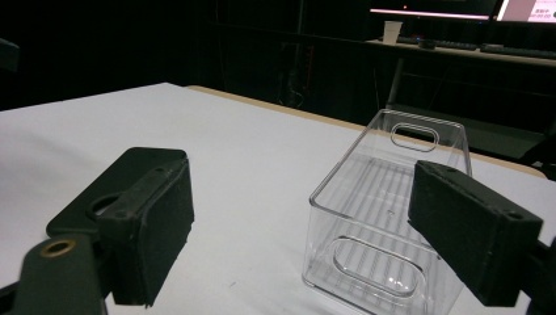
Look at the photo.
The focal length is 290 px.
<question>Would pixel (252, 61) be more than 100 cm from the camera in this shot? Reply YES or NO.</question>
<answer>YES</answer>
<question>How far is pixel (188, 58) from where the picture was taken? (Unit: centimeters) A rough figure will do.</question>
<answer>163 cm from the camera.</answer>
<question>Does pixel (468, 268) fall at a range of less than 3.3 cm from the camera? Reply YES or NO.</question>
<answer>NO</answer>
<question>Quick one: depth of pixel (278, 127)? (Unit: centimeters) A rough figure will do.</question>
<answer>Around 50 cm.</answer>
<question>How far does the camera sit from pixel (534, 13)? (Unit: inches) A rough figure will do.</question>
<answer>I'd estimate 49 in.</answer>
